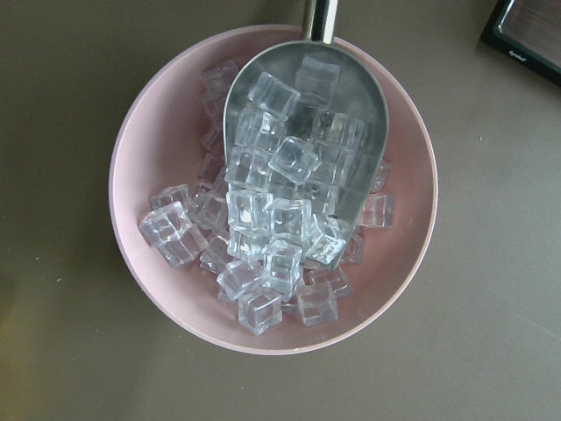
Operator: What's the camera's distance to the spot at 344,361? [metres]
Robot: Approximately 0.353m.
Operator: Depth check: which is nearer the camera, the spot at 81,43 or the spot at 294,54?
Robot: The spot at 294,54.
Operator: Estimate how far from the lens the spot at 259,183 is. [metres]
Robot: Approximately 0.253m.
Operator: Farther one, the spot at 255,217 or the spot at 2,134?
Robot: The spot at 2,134.
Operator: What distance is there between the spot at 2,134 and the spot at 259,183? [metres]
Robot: Approximately 0.224m.
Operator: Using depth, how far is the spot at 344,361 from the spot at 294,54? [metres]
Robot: Approximately 0.256m.
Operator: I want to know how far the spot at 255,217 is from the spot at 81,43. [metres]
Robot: Approximately 0.210m.
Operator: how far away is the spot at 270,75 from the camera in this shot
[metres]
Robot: Approximately 0.244m.
